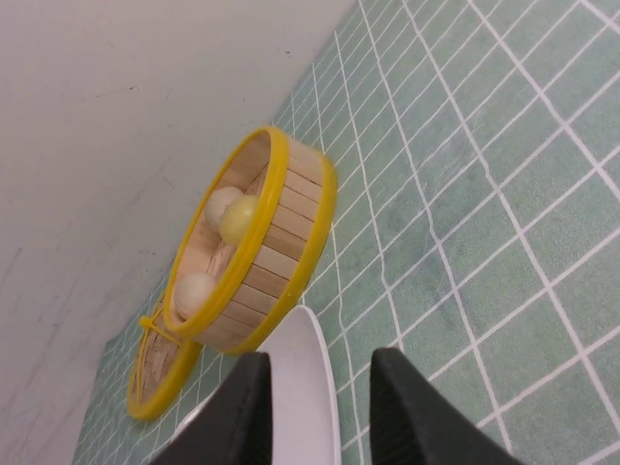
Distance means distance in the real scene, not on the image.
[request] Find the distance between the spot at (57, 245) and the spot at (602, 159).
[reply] About 85.2 centimeters
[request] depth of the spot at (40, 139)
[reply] About 82.8 centimeters
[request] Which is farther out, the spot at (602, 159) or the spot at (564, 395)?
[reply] The spot at (602, 159)
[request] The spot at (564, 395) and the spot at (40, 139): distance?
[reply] About 78.4 centimeters
